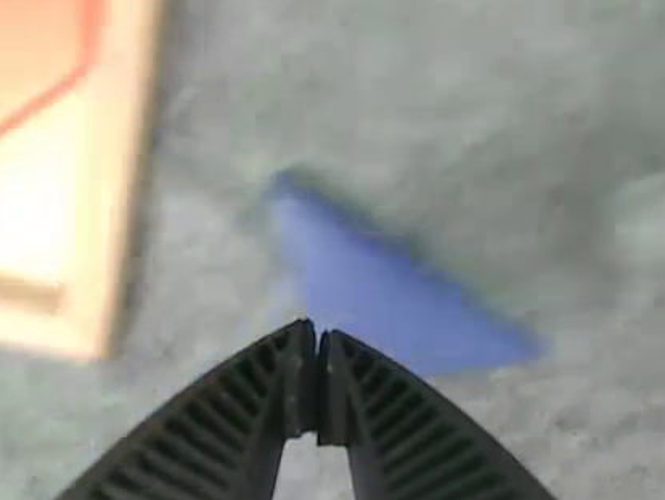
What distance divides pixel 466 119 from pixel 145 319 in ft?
0.272

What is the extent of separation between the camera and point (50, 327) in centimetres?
15.7

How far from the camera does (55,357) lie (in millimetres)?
169

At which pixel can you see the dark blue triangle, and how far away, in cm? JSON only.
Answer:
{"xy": [383, 290], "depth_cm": 15.9}

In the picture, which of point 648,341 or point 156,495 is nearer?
point 156,495

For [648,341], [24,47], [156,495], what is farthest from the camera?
[648,341]

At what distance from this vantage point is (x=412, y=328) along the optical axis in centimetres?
16.2

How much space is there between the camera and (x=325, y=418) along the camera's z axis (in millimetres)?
121

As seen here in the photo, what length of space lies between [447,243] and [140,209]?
0.216 ft

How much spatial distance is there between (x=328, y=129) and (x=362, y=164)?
10 mm

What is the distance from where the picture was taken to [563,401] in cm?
16.6

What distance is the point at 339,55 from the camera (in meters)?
0.143

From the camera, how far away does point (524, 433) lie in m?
0.169

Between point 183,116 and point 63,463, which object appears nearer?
point 183,116

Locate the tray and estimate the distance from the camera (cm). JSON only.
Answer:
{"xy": [122, 169], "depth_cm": 14.5}

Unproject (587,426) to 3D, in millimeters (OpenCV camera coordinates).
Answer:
(59, 41, 167)

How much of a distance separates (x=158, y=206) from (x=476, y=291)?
71 millimetres

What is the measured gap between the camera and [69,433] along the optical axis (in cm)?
17.6

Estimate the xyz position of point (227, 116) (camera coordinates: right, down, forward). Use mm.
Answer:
(-21, -27, 149)
